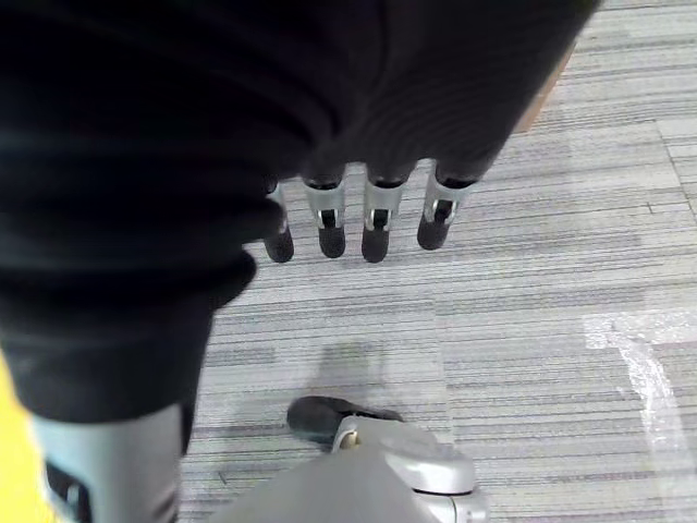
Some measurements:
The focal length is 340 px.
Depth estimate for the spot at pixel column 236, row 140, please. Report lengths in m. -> 0.057
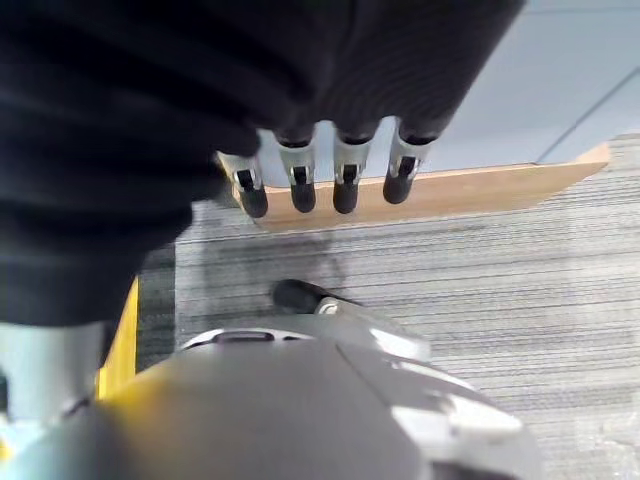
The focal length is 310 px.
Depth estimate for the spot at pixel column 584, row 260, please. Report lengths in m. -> 0.533
